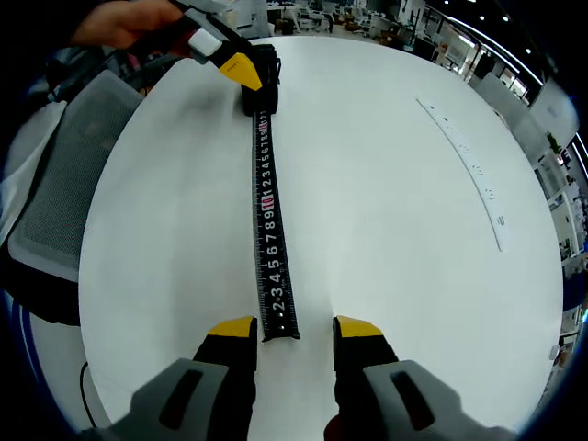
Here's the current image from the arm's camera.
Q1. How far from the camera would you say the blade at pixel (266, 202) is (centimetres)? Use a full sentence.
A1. From the viewpoint of this photo, the blade at pixel (266, 202) is 16 centimetres away.

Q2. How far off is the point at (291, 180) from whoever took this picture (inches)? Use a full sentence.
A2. The point at (291, 180) sits 7 inches from the camera.

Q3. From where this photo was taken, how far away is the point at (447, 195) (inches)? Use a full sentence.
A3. The estimated depth of the point at (447, 195) from the camera is 7 inches.

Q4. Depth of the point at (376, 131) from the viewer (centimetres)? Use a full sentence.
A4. In camera coordinates, the point at (376, 131) has a depth of 21 centimetres.

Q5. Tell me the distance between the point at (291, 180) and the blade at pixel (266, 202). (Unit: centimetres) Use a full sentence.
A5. The vector from the point at (291, 180) to the blade at pixel (266, 202) has a length of 4 centimetres.

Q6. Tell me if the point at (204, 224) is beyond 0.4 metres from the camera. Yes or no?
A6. no

